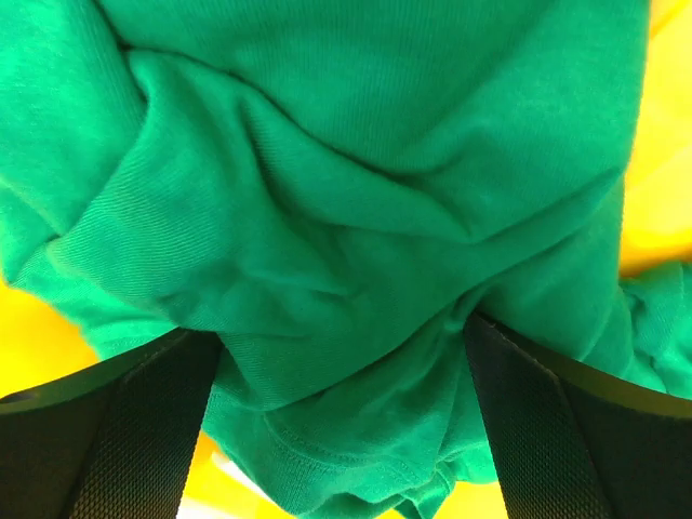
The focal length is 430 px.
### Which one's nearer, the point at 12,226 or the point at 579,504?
point at 579,504

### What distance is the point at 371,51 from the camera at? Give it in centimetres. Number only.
8

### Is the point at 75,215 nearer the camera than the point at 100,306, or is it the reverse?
point at 75,215

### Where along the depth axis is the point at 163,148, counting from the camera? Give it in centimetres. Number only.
9

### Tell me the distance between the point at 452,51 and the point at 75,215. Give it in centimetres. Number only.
9

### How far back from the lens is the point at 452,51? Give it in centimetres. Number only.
9

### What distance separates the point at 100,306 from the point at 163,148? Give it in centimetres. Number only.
6

